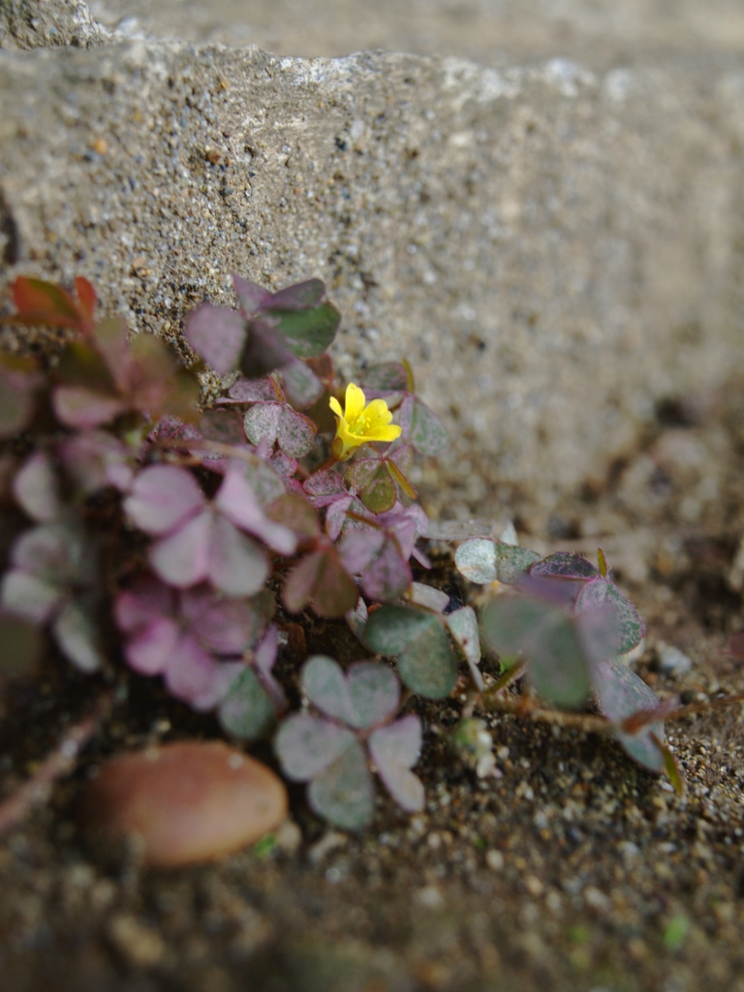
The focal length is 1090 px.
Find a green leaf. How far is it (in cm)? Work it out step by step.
Position in the image: (625, 705)
Edges: (606, 661), (659, 771)
Apparent size = sqrt((659 - 606)^2 + (771 - 661)^2) = 122 px
True size ≈ 1.3 cm
Distance = focal length * true size / apparent size = 1090 * 1.3 / 122 = 11.6 cm
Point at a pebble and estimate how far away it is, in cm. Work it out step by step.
Position in the image: (183, 802)
Edges: (82, 804), (285, 798)
Apparent size = sqrt((285 - 82)^2 + (804 - 798)^2) = 203 px
True size ≈ 1.8 cm
Distance = focal length * true size / apparent size = 1090 * 1.8 / 203 = 9.7 cm
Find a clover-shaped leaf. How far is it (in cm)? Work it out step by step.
Position in the image: (346, 737)
Edges: (332, 660), (366, 822)
Apparent size = sqrt((366 - 332)^2 + (822 - 660)^2) = 166 px
True size ≈ 1.6 cm
Distance = focal length * true size / apparent size = 1090 * 1.6 / 166 = 10.5 cm
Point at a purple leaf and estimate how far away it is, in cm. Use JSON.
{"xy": [251, 511], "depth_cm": 10.7}
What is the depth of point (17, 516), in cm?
10.4
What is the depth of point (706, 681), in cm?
15.6
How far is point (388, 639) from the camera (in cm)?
11.5
